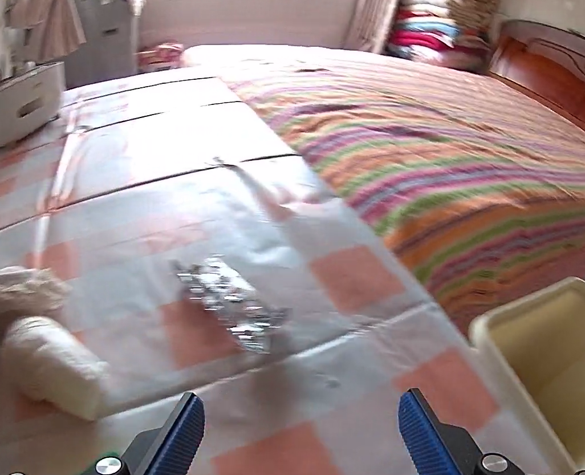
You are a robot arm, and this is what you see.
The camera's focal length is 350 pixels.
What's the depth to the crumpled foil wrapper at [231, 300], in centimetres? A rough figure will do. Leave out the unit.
23
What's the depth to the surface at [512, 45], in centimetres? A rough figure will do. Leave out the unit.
187
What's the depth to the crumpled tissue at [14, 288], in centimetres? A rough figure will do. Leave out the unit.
17
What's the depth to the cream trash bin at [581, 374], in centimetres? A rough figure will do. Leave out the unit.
28
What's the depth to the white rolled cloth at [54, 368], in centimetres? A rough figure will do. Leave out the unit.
14
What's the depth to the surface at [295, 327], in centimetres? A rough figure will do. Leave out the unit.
22
